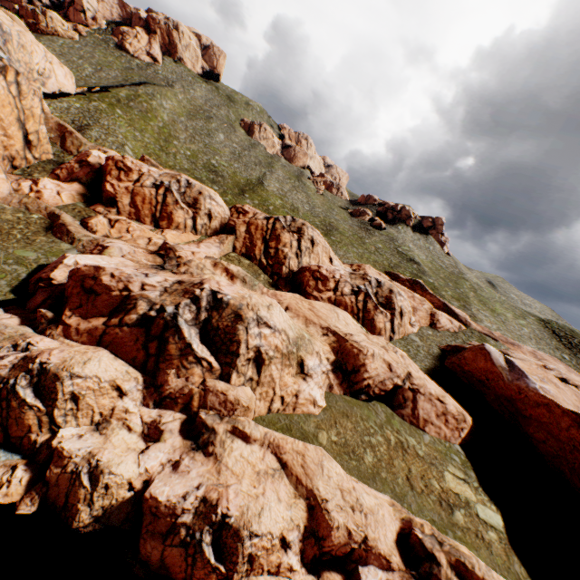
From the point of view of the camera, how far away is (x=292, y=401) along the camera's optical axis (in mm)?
22938

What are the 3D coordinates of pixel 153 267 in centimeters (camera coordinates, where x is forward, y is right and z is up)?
(2900, -1364, 222)

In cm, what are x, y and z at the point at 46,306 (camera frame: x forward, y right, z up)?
(2127, -1784, -123)

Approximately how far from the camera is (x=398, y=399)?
27594mm

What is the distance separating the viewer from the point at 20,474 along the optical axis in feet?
45.2

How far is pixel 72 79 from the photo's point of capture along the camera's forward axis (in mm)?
58062

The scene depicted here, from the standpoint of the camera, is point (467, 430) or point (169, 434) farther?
point (467, 430)

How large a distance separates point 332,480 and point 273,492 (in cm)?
385

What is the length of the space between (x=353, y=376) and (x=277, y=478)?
12519 mm

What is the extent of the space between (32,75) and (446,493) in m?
63.1

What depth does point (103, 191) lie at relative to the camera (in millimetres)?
37781

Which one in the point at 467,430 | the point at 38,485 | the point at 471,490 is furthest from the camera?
the point at 467,430

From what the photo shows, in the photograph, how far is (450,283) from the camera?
67438mm

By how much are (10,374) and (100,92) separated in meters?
68.8

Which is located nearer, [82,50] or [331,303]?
[331,303]

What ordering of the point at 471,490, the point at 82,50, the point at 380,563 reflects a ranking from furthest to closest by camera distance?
the point at 82,50 > the point at 471,490 > the point at 380,563

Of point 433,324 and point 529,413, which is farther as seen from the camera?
point 433,324

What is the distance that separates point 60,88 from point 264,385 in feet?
228

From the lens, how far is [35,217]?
3125cm

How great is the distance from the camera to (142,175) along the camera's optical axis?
39531 millimetres

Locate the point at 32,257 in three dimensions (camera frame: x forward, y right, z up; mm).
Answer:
(25906, -23032, 2874)

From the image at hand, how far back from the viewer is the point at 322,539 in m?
15.1

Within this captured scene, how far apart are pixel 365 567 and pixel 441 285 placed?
5872cm
